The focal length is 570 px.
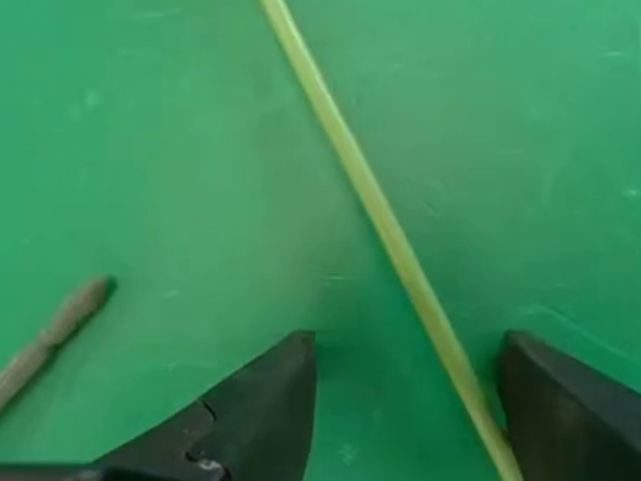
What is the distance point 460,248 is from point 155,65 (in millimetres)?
70

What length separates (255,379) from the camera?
0.267ft

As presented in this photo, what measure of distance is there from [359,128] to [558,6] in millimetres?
45

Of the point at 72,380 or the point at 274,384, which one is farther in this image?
the point at 72,380

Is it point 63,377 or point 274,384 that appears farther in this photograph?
point 63,377

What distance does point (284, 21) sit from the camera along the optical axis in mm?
112

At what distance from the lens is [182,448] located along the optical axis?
0.205 feet

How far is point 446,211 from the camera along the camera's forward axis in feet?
0.347

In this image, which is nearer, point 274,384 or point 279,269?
point 274,384

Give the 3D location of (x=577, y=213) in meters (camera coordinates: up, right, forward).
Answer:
(0.005, 0.049, 0.103)

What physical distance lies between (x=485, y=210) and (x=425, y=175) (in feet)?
0.043

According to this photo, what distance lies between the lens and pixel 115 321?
11.2 centimetres

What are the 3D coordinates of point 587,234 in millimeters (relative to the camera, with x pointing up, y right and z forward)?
(1, 50, 103)

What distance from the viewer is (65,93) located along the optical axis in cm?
11.6

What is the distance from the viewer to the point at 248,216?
11.0 centimetres

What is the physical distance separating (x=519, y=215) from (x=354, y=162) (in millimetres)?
33

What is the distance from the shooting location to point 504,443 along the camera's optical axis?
0.334 ft

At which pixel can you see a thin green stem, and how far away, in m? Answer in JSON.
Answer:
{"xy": [387, 229], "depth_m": 0.107}
